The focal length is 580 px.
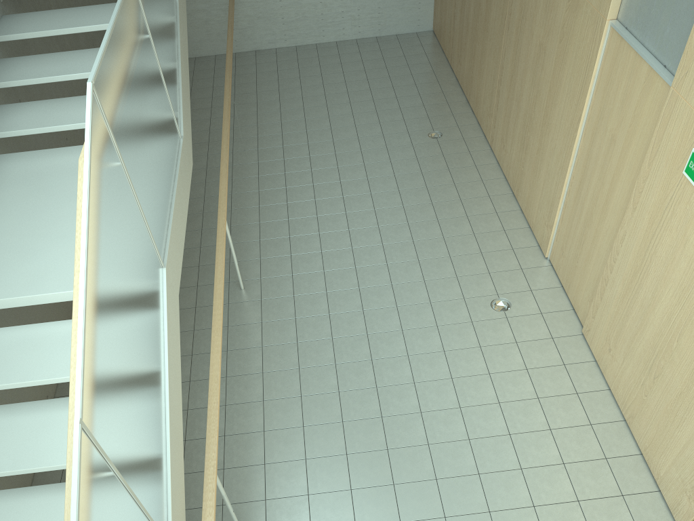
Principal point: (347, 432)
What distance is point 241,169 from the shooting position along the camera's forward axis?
23.3 ft

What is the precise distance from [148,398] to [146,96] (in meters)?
1.97

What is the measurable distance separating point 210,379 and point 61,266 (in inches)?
44.5

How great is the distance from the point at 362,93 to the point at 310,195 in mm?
2530

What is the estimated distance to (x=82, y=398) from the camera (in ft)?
6.85

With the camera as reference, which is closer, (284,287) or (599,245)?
(599,245)

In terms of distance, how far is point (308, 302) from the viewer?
559 cm

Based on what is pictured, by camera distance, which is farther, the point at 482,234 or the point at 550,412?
the point at 482,234

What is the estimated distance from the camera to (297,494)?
4.32 m

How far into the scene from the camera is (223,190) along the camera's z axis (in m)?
5.28

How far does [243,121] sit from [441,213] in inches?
134

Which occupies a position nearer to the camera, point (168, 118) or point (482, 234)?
point (168, 118)

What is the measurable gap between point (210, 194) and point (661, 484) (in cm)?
570

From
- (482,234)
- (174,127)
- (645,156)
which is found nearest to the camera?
(645,156)

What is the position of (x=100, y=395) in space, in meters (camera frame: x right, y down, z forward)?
(-0.97, -0.15, 2.27)

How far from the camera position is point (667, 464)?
4.01 m

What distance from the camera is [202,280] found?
5884mm

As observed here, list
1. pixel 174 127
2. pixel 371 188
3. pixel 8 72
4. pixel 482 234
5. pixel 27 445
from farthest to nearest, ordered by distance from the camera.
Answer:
pixel 371 188
pixel 482 234
pixel 8 72
pixel 174 127
pixel 27 445

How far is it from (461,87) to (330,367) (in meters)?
5.39

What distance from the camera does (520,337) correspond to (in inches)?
202

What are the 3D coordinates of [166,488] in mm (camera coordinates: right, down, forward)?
(-927, 286, 2954)

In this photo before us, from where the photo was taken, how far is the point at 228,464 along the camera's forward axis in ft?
14.8

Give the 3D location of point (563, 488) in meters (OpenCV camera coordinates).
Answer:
(1.58, 0.41, 4.21)
